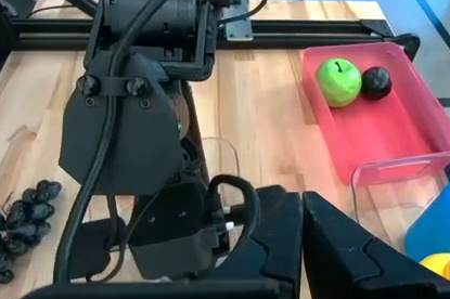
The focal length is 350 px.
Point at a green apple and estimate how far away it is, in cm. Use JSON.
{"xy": [337, 76], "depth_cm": 56.8}
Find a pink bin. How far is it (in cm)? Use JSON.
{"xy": [396, 127], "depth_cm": 60.5}
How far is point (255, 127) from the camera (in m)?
0.581
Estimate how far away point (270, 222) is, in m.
0.082
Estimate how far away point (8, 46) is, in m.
0.626
